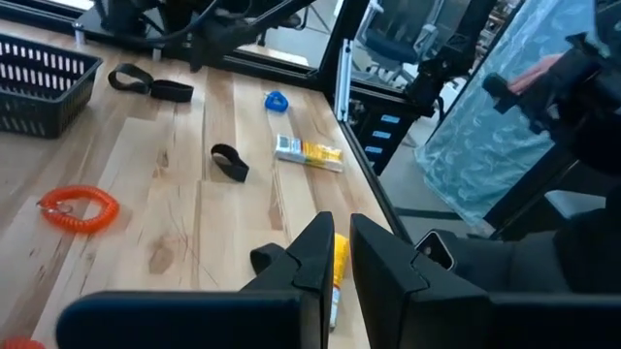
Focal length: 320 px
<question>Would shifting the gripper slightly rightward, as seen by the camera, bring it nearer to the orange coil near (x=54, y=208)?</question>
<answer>No.</answer>
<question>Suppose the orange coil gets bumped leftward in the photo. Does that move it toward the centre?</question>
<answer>No.</answer>
